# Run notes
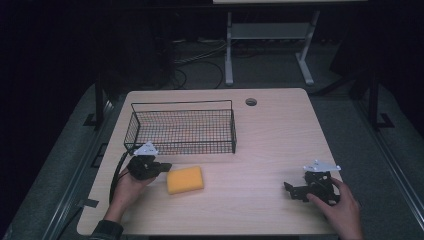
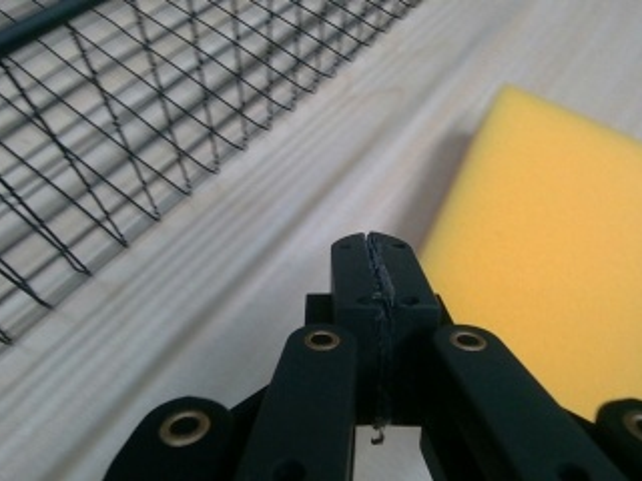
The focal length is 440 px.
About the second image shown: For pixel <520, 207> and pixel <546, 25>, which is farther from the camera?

Pixel <546, 25>

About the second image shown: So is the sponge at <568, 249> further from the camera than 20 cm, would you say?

No

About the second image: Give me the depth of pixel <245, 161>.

16.0 cm

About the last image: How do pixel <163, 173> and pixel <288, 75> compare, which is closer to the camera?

Pixel <163, 173>

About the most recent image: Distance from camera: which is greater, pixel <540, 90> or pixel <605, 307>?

Pixel <540, 90>

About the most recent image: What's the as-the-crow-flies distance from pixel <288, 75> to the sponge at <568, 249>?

12.5 cm

